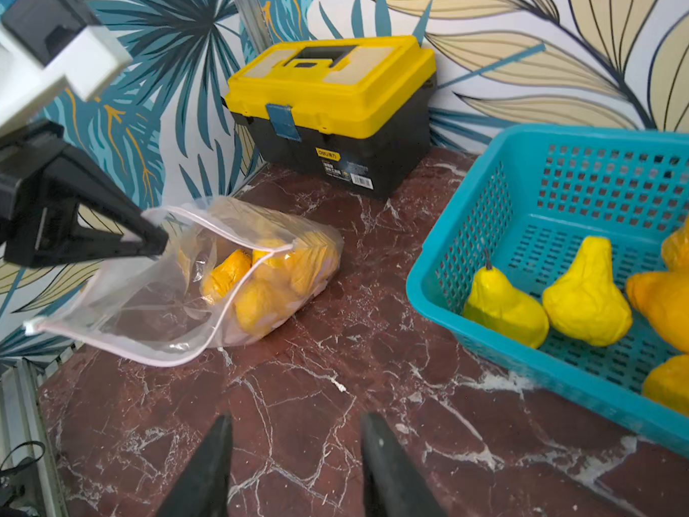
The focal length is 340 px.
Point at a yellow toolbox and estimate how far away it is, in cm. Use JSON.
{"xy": [328, 101], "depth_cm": 46.9}
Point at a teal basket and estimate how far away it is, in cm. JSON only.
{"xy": [557, 183], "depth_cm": 39.5}
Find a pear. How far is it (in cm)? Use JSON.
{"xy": [587, 307], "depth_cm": 29.2}
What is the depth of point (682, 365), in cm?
25.4
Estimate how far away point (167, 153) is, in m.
0.690
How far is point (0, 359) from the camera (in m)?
0.605
